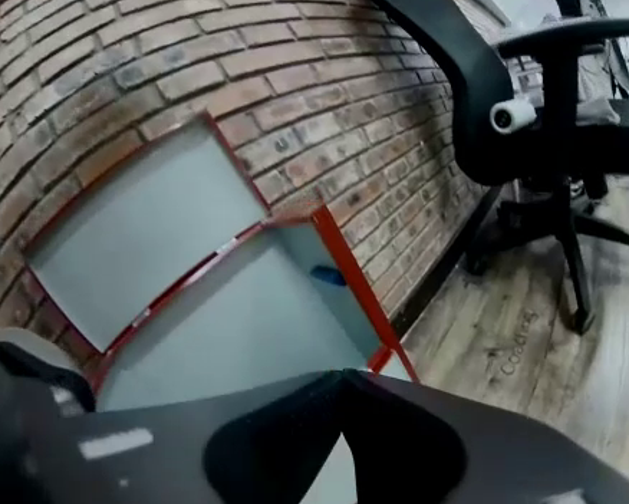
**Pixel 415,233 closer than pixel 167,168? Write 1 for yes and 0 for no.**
0

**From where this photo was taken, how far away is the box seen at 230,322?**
0.342 meters

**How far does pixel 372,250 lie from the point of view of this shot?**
0.532 meters

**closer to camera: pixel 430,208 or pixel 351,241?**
pixel 351,241

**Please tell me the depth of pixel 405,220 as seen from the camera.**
0.587 meters

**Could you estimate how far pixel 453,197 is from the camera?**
0.716 meters

